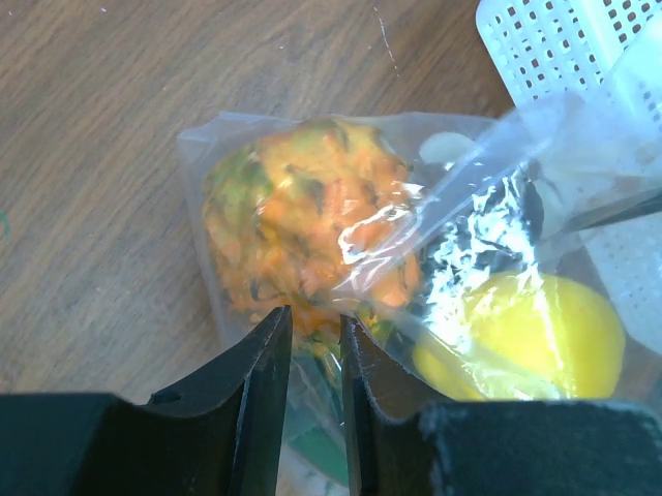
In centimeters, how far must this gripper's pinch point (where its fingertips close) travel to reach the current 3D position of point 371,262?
2.9

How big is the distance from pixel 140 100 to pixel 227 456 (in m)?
0.211

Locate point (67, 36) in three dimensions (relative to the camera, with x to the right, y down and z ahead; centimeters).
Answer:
(-14.0, -11.2, 20.7)

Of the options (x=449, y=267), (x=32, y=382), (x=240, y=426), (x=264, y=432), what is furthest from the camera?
(x=32, y=382)

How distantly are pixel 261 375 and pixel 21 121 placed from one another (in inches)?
8.06

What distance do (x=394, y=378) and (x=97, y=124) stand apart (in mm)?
211

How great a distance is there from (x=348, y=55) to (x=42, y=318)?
228 mm

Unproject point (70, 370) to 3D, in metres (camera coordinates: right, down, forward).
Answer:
(-0.142, 0.064, 0.213)

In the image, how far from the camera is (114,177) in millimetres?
215

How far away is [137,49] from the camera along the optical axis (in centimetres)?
21.6

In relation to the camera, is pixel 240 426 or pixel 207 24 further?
pixel 207 24

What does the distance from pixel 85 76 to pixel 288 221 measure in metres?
0.156

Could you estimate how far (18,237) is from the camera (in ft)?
0.670

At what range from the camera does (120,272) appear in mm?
218

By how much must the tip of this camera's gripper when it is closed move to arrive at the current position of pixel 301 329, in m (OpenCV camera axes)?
(-0.005, 0.005, 0.002)

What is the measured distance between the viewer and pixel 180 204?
0.225 metres

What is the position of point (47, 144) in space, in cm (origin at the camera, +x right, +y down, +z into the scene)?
(-15.0, -5.5, 20.6)

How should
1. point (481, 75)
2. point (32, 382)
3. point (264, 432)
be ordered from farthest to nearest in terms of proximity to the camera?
point (481, 75) > point (32, 382) > point (264, 432)

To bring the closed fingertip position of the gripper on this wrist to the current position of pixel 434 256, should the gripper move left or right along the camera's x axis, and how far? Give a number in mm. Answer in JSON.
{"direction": "right", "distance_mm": 49}

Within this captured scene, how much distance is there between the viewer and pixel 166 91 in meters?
0.221

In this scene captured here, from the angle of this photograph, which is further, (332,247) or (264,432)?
(332,247)

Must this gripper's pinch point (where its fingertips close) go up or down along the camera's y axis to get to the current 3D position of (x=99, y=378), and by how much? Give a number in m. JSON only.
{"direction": "down", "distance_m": 0.045}

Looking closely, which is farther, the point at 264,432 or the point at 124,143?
the point at 124,143

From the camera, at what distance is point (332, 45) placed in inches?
9.65

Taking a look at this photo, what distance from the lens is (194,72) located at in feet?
0.736

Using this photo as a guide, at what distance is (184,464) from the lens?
0.172 feet

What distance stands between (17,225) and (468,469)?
0.812 ft
